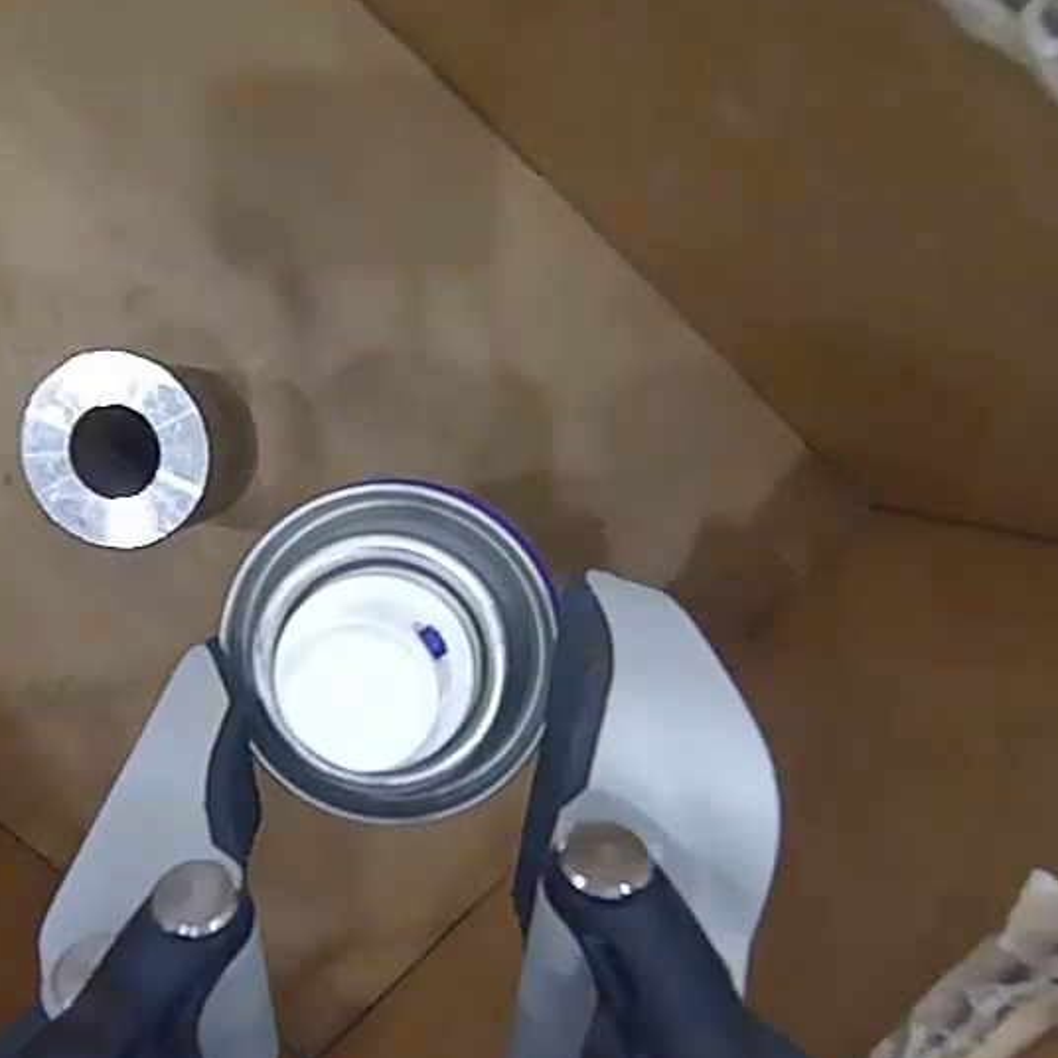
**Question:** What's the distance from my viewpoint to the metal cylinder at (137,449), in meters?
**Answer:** 0.206 m or so.

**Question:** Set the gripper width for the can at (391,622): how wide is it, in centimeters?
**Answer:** Best guess: 3.9 cm.

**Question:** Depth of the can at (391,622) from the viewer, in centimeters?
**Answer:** It's about 10.6 cm away.

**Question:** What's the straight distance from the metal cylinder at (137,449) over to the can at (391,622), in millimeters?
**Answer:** roughly 122 mm

